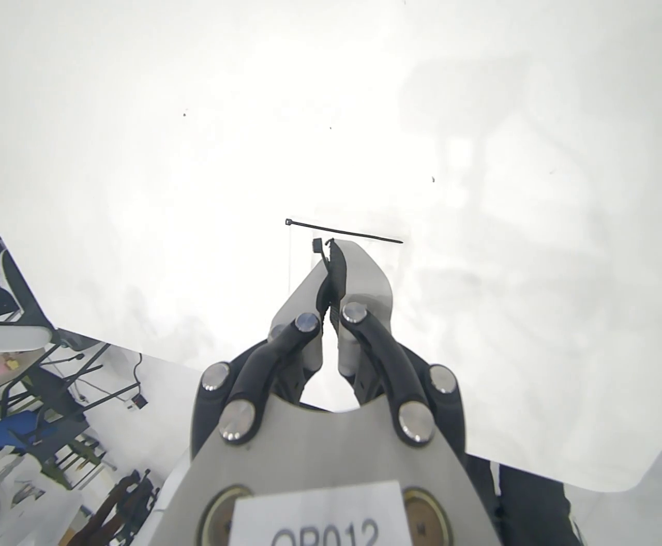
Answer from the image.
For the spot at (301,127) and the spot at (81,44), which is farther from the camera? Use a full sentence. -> Between the spot at (301,127) and the spot at (81,44), the more distant from the lens is the spot at (81,44).
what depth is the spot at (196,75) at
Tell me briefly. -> The spot at (196,75) sits 207 mm from the camera.
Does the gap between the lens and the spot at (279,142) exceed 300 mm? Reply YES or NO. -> NO.
